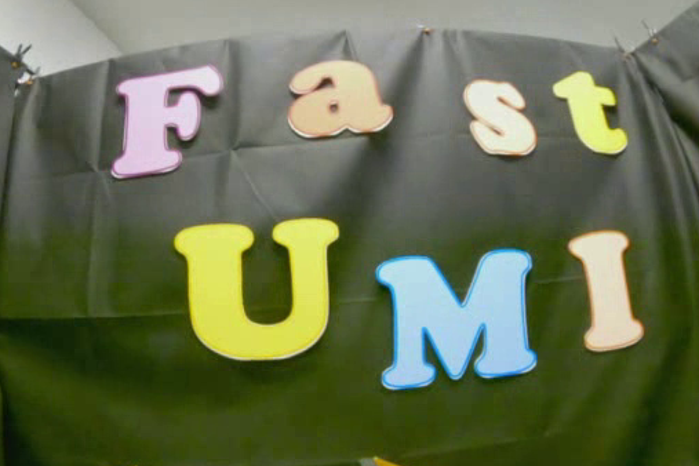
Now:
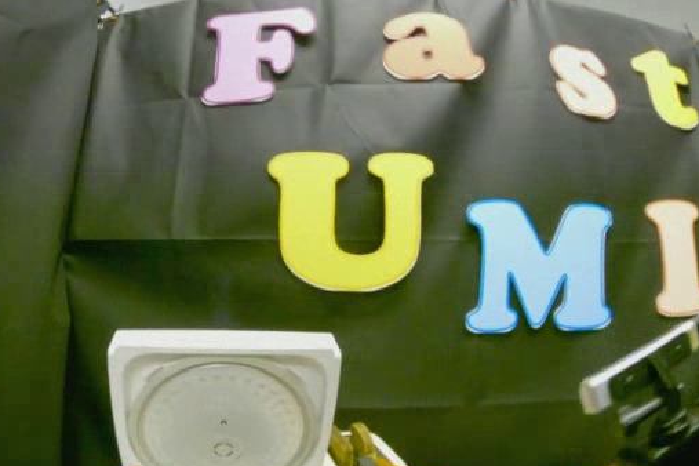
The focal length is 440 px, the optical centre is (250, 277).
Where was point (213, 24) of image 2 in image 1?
[122, 88]
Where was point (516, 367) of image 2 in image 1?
[438, 418]
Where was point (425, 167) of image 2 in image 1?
[330, 231]
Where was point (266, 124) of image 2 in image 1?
[174, 196]
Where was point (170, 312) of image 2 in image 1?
[95, 384]
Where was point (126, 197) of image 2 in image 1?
[43, 277]
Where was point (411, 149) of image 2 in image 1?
[316, 213]
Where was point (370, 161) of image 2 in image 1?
[274, 230]
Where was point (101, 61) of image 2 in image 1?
[17, 131]
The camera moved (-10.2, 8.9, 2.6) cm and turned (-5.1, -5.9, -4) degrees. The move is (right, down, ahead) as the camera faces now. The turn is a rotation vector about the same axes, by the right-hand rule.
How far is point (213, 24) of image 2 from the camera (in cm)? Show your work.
Match in image 1: (122, 88)
Lens distortion: too large to triangulate
Estimated depth ≈ 106.4 cm
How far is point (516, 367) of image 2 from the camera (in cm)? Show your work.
Match in image 1: (438, 418)
Lens distortion: too large to triangulate
Estimated depth ≈ 83.3 cm
